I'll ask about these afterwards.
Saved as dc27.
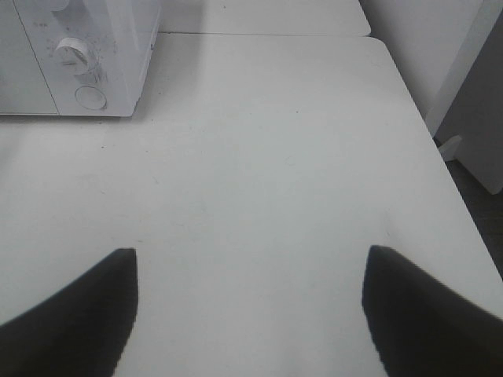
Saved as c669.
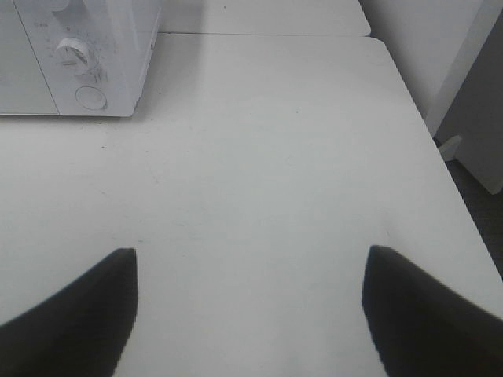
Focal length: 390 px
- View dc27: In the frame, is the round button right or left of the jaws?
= left
